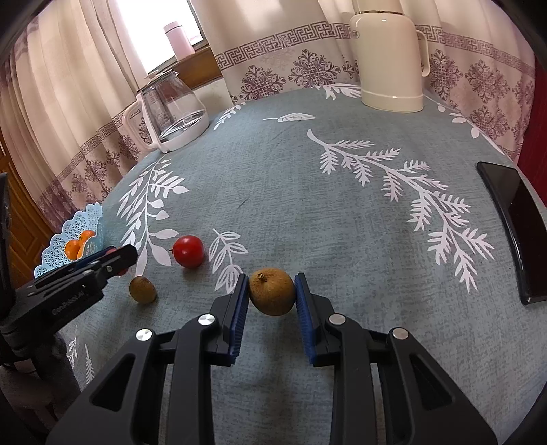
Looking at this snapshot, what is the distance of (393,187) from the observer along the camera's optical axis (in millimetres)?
169

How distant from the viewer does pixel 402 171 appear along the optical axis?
178 millimetres

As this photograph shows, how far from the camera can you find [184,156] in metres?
0.37

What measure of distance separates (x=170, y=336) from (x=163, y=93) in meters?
0.51

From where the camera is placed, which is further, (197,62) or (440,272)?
(197,62)

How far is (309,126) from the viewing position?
0.948 feet

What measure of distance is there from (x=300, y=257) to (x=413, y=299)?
8.7 cm

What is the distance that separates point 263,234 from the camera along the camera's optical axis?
0.591 feet

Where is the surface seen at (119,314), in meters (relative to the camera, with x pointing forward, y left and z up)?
(0.163, 0.160, -0.093)

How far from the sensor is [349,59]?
407 millimetres

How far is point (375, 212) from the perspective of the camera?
0.16m

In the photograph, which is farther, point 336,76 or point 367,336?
point 336,76

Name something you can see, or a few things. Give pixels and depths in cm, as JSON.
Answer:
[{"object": "brown fruit", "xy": [271, 296], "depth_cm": 10.4}]

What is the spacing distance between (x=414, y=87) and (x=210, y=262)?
1.315ft

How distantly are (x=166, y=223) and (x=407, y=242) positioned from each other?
0.847 ft

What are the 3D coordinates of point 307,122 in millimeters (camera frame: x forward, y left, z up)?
(302, -56, 165)

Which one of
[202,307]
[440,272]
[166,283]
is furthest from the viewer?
[166,283]

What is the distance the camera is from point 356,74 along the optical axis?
1.447 feet
